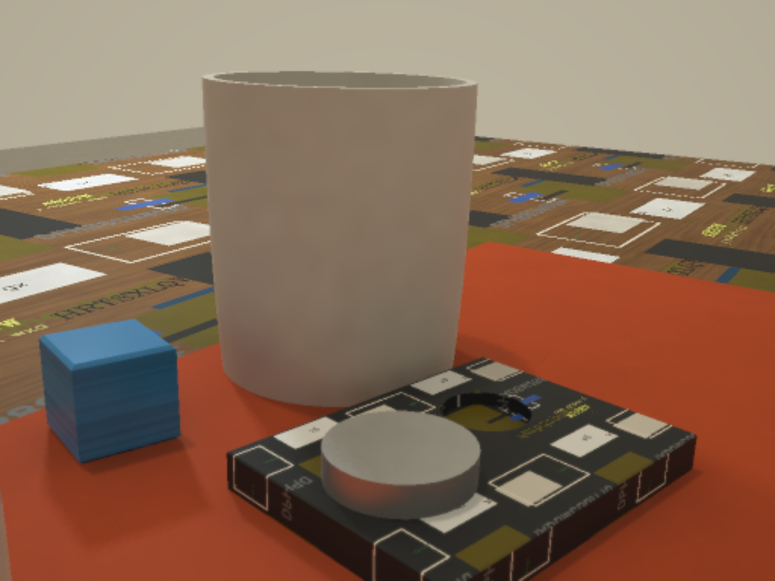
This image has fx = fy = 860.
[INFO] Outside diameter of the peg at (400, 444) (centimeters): 4.4
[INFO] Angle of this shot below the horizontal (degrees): 17
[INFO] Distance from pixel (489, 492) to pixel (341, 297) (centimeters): 9.4
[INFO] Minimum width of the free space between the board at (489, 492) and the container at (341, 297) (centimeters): 0.9
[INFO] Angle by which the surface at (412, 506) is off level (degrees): 90
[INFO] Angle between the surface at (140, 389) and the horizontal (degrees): 90
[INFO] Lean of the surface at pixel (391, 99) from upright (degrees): 0
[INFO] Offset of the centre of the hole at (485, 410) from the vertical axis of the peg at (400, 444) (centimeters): 5.3
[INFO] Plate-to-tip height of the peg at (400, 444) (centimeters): 1.0
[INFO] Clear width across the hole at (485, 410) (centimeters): 3.0
